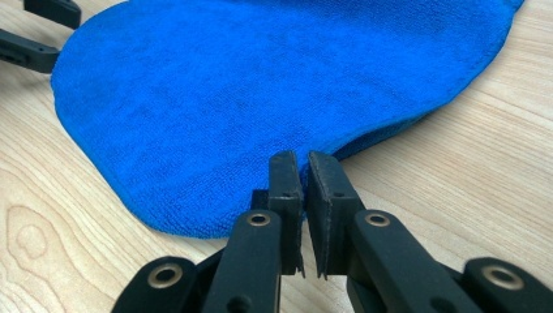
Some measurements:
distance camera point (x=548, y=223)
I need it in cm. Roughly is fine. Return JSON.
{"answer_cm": 12}
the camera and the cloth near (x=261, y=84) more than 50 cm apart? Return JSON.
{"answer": false}
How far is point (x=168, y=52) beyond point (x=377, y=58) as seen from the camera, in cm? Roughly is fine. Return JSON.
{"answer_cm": 3}
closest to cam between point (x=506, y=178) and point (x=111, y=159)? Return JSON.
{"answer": "point (x=506, y=178)"}
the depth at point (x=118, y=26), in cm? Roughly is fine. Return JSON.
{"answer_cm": 24}
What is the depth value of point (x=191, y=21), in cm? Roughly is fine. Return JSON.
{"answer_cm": 24}
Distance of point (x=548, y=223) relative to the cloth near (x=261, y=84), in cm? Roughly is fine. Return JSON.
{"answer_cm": 16}
